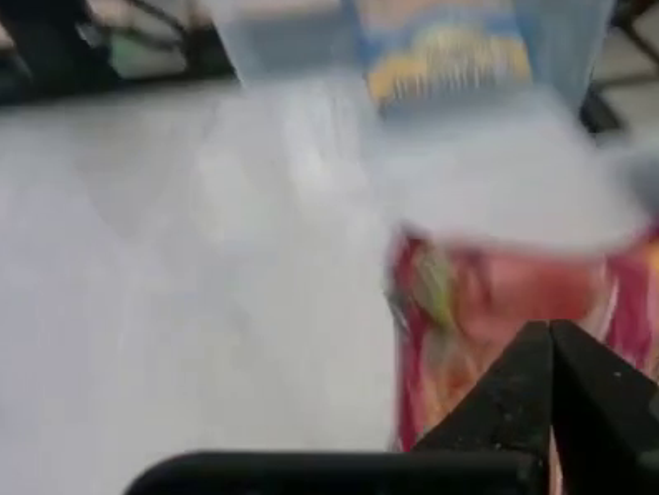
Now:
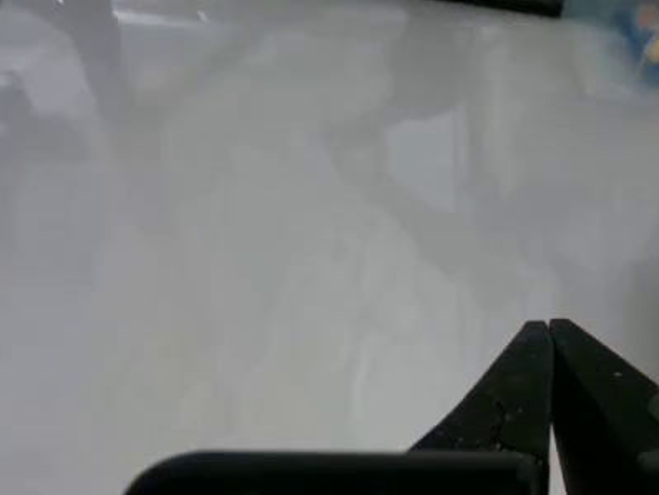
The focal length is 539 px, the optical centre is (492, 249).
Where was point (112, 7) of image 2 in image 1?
out of view
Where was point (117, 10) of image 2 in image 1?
out of view
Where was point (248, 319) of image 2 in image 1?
out of view
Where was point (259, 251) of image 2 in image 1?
out of view
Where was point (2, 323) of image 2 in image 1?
out of view
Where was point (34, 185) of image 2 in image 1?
out of view
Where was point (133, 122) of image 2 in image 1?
out of view
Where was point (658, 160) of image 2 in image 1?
hidden
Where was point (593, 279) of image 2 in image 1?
out of view
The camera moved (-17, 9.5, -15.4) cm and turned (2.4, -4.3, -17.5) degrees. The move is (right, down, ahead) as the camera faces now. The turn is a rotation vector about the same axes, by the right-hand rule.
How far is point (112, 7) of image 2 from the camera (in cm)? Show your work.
Match in image 1: out of view, so can't triangulate
Depth by eye ≈ 45.9 cm
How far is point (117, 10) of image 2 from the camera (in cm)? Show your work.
Match in image 1: out of view, so can't triangulate
Depth by eye ≈ 45.8 cm
